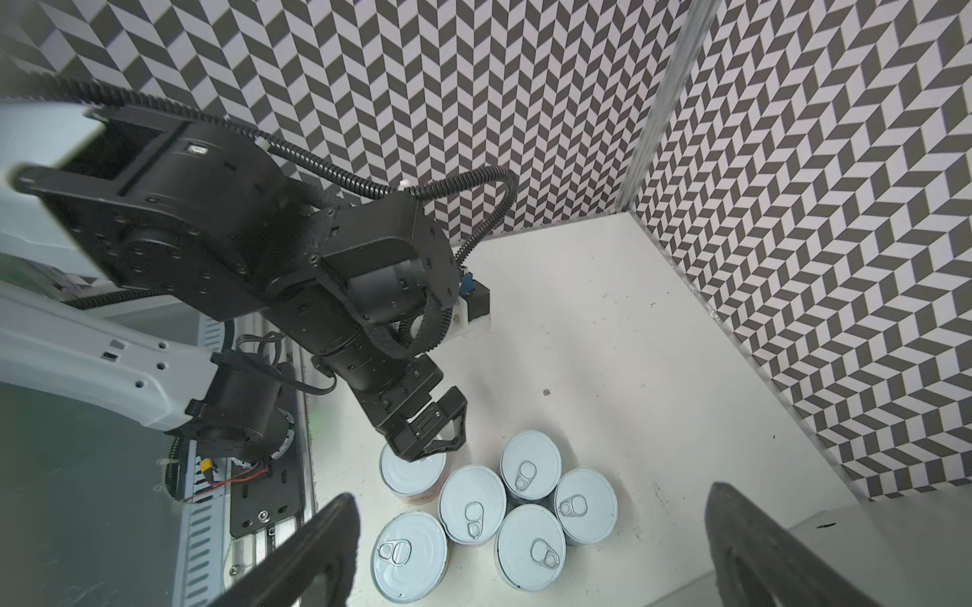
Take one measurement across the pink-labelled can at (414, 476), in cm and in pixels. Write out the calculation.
Real size ≈ 7.2 cm
Edge pixels: (380, 471), (445, 481)
Size in the image = √((445 − 380)² + (481 − 471)²) = 66 px
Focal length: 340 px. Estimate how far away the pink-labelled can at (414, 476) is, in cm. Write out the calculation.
Distance = focal length × real size ÷ size in the image = 340 × 7.2 ÷ 66 = 37.1 cm
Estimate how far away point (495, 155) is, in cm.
62.1
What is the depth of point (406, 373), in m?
0.293
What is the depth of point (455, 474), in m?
0.387
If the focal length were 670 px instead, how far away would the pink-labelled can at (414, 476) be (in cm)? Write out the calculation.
Distance = focal length × real size ÷ size in the image = 670 × 7.2 ÷ 66 = 73.1 cm
